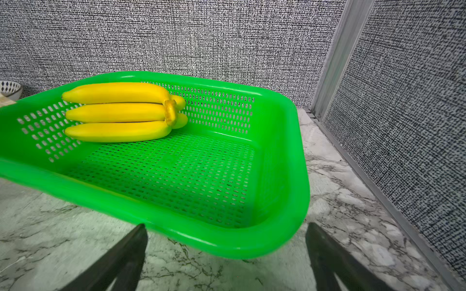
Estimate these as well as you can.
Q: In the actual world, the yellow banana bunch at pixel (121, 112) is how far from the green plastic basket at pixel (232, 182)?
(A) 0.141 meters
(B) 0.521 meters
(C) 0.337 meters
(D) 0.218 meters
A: D
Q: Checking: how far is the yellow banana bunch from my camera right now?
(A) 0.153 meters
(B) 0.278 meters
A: B
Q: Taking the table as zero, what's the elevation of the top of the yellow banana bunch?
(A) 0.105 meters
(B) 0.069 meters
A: A
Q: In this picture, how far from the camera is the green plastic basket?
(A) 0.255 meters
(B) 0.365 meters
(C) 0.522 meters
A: A
